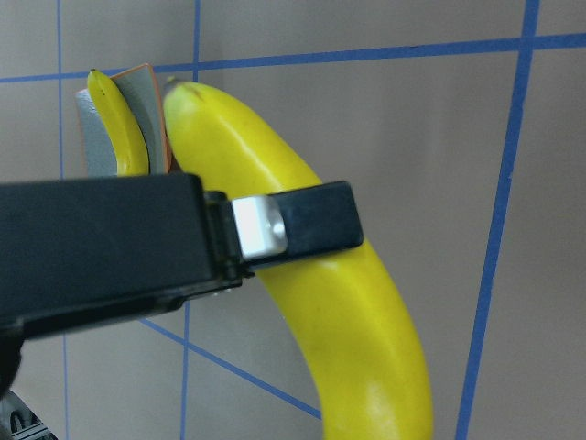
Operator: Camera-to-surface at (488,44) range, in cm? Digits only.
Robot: 35
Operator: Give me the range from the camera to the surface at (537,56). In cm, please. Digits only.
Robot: 33
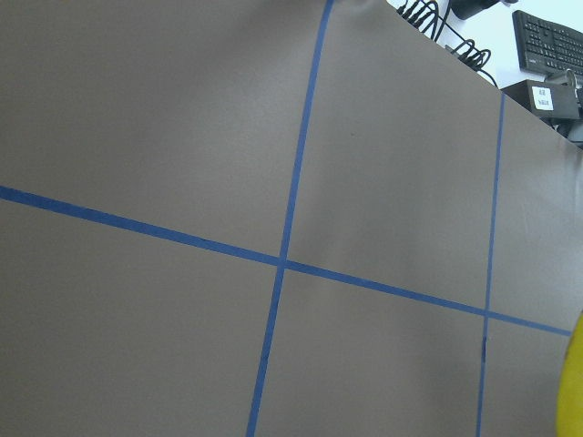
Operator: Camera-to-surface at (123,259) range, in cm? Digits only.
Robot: 38
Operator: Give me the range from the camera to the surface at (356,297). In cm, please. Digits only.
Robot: 53
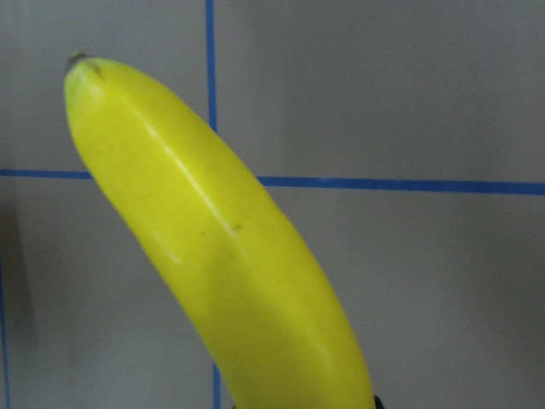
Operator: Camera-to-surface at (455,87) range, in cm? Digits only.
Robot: 32
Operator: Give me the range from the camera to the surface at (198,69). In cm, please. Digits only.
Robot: 43
